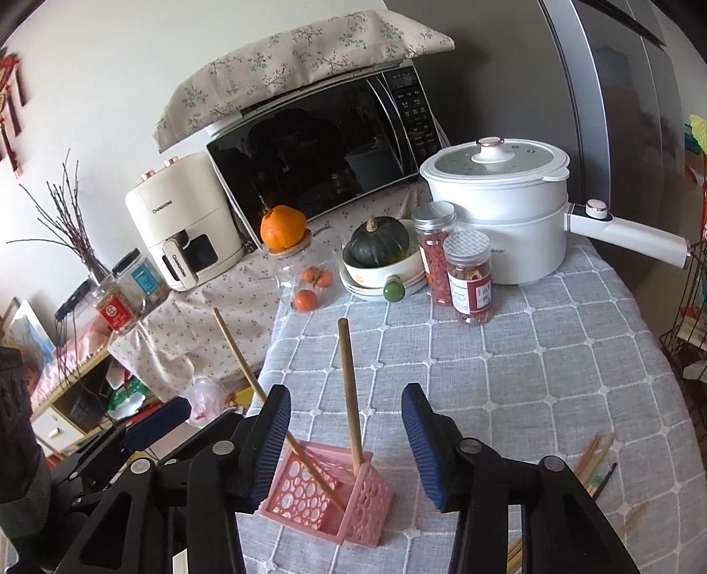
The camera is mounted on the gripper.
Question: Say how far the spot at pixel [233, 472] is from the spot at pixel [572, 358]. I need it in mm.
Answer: ~369 millimetres

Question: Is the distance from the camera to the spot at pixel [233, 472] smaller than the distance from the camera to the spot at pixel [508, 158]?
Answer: yes

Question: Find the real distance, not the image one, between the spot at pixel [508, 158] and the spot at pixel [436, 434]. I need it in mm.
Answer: ~413 millimetres

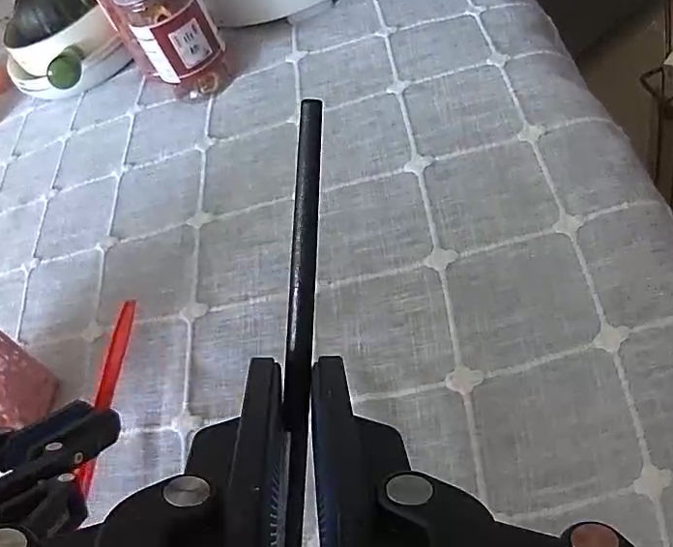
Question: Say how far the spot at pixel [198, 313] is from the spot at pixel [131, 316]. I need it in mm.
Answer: ~47 millimetres

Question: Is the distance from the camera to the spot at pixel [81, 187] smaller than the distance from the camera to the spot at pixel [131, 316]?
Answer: no

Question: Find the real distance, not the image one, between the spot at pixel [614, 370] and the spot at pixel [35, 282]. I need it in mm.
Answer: ~378 millimetres

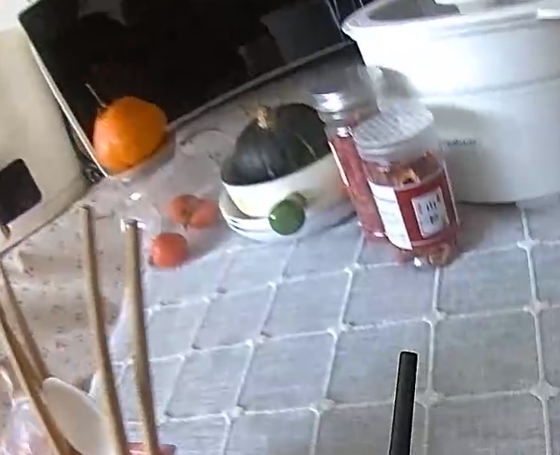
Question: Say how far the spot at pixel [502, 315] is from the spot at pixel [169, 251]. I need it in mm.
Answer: ~374 millimetres

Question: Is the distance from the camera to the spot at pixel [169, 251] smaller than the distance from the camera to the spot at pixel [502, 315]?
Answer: no

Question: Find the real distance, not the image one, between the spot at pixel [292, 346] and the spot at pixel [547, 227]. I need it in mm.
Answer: ~227 millimetres

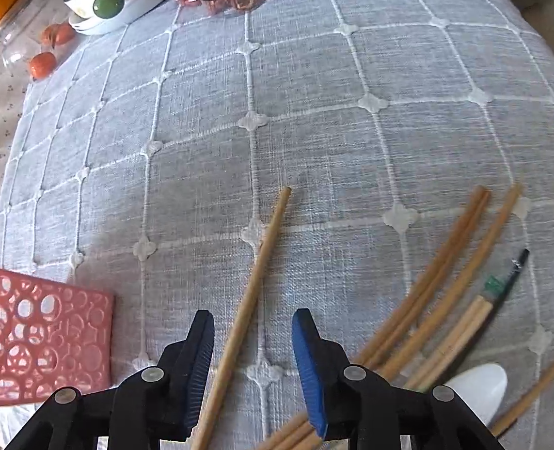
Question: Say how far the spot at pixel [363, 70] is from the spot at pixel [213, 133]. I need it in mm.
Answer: ~103 millimetres

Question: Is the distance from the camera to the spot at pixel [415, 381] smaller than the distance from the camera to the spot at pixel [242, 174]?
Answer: yes

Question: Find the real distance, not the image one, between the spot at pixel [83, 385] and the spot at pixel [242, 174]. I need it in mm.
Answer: ~158 millimetres

